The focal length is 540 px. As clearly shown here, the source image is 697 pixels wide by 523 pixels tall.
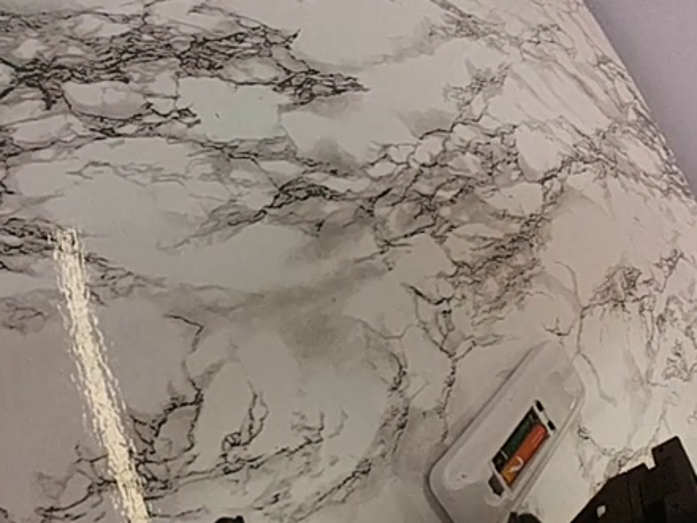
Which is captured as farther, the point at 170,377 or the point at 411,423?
the point at 411,423

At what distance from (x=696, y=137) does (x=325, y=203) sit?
67.0cm

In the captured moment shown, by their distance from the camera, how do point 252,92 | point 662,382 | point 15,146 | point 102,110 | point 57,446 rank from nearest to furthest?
point 57,446, point 15,146, point 102,110, point 252,92, point 662,382

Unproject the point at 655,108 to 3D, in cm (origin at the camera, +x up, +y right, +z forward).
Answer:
(23.7, 46.8, 70.5)

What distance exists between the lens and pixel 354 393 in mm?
239

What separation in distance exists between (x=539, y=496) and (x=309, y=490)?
0.146 m

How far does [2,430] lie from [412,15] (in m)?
0.396

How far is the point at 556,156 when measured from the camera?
0.435 meters

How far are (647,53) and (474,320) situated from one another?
0.665 metres

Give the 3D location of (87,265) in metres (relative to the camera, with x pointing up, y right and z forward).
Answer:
(-0.001, -0.104, 0.196)

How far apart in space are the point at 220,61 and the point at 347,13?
12.5cm

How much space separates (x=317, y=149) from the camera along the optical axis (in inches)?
11.28

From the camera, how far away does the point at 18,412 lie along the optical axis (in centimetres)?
16.1

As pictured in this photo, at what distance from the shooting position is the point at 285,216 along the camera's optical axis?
0.846ft

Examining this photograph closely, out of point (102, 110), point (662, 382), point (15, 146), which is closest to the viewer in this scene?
point (15, 146)

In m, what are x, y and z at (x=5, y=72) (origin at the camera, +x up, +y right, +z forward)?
(0.088, -0.160, 0.204)

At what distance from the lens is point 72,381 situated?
6.95 inches

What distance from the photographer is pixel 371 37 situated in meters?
0.357

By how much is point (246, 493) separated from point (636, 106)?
2.255ft

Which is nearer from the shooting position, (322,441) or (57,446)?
(57,446)

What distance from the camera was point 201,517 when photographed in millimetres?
181

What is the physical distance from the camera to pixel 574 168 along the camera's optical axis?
443 millimetres

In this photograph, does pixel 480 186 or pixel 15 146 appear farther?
pixel 480 186
